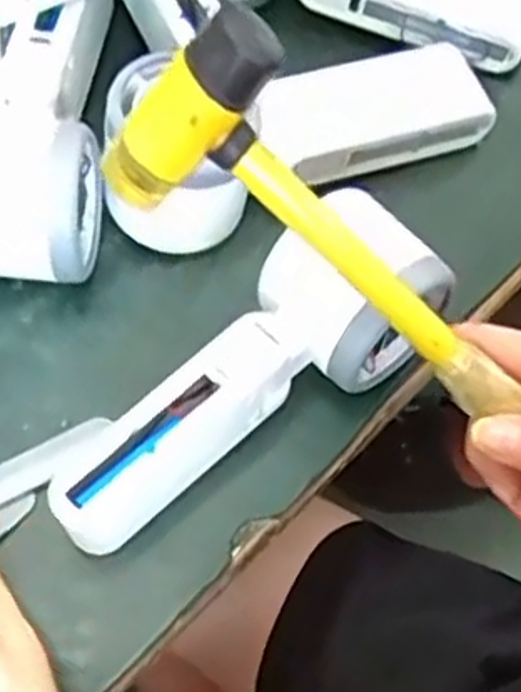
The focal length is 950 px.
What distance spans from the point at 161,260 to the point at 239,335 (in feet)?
0.253

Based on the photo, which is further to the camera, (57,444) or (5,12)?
(5,12)

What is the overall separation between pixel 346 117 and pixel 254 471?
16.7 centimetres

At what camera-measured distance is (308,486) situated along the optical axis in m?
0.367

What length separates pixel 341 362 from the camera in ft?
1.160

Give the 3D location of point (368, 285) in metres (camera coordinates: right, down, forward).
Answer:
(0.035, -0.018, 0.319)

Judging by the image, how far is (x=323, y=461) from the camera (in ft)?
1.212

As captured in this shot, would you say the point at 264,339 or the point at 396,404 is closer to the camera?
the point at 264,339

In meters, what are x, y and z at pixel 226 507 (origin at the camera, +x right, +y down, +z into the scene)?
(-0.013, 0.062, 0.357)

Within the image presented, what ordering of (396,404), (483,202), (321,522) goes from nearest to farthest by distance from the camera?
(396,404) → (483,202) → (321,522)

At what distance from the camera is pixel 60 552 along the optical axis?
13.50 inches

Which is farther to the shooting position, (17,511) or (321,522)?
(321,522)

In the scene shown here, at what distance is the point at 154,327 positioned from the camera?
0.391 metres

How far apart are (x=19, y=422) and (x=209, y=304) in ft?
0.301

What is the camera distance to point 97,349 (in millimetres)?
385

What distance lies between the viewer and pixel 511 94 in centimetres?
45.7

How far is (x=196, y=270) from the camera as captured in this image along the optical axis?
15.97 inches

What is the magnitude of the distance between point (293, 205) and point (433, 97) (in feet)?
0.512

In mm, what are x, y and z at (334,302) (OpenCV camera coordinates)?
(26, -14, 347)

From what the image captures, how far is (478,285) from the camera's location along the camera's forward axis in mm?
460

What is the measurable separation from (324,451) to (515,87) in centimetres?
19.9

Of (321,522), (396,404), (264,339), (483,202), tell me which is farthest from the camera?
(321,522)

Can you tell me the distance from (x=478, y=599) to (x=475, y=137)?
8.95 inches
